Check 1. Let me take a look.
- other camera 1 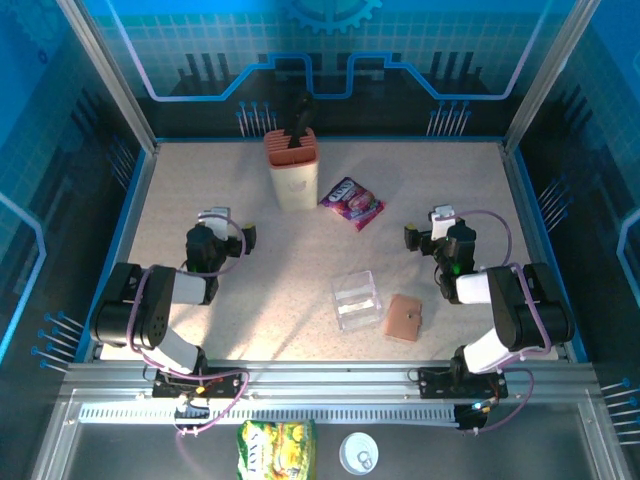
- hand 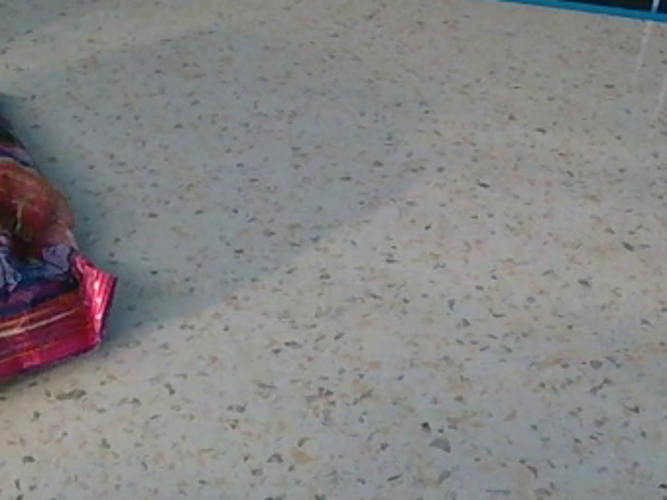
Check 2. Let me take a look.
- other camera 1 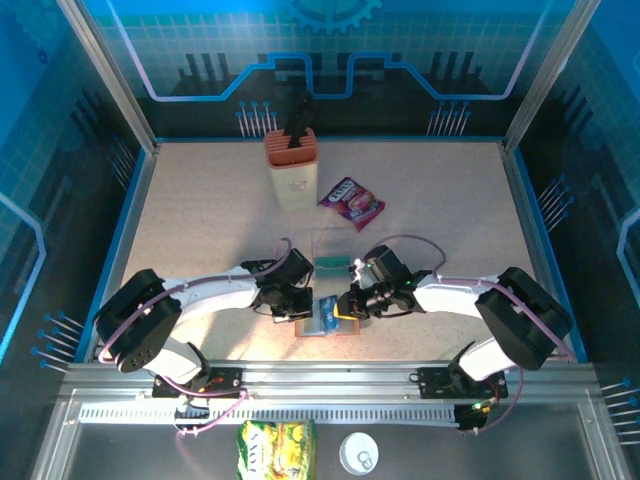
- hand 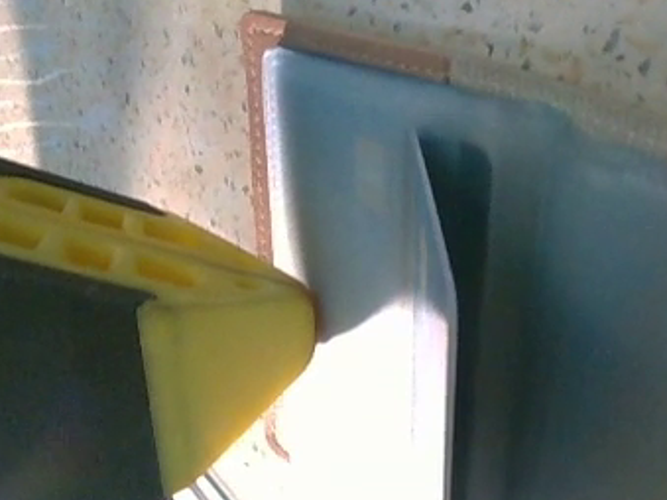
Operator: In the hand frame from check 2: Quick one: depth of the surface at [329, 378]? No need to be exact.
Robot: 170 mm
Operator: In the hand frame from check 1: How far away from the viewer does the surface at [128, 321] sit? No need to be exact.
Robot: 235 mm
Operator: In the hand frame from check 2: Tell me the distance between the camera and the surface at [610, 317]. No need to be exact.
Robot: 97 mm
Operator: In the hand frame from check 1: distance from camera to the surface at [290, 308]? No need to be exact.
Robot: 238 mm
